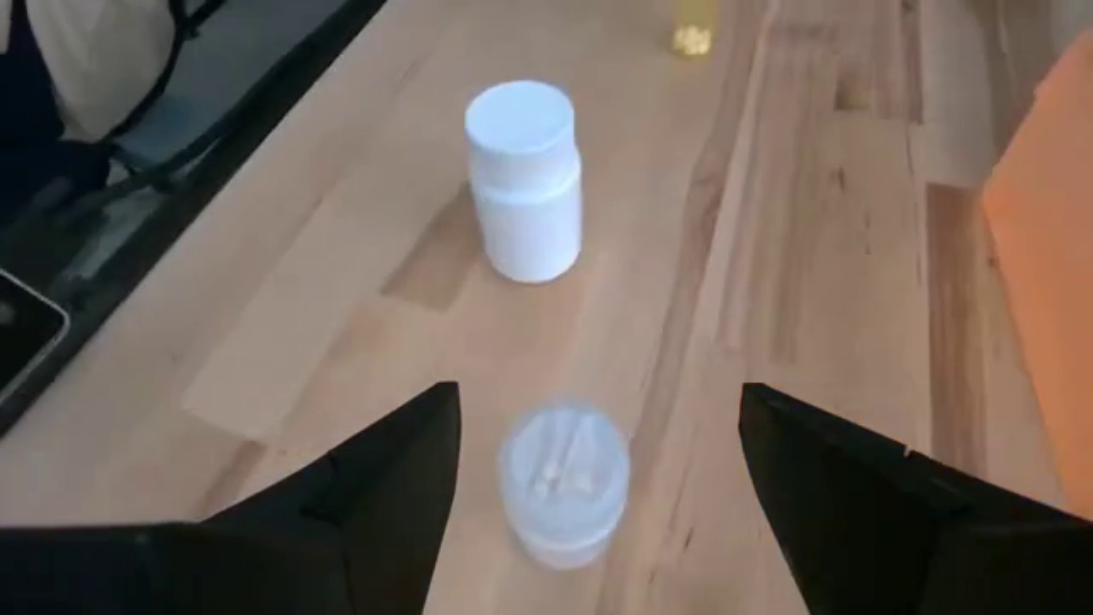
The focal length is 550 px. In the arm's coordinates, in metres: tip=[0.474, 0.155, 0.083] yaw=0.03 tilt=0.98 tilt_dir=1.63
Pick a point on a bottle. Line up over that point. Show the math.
Bottle: at (561, 482)
Where the gripper would land: (606, 451)
Error right in the picture ≈ -0.010 m
Error up in the picture ≈ -0.007 m
Picture right, in the arm's axes = (cos(yaw), sin(yaw)) = (cos(0.03), sin(0.03)) = (1.000, 0.030)
Picture up, in the arm's axes = (-sin(yaw), cos(yaw)) = (-0.030, 1.000)
Move = error right × picture right + error up × picture up = -0.010 × (1.000, 0.030) + (-0.007) × (-0.030, 1.000) = (-0.010, -0.007) m
New position = tip + move = (0.474, 0.155) + (-0.010, -0.007) = (0.464, 0.148) m
Distance to move = √((-0.010)² + (-0.007)²) = 0.012 m
Lined up to begin with (within 0.02 m)? 0.012 < 0.02, so yes
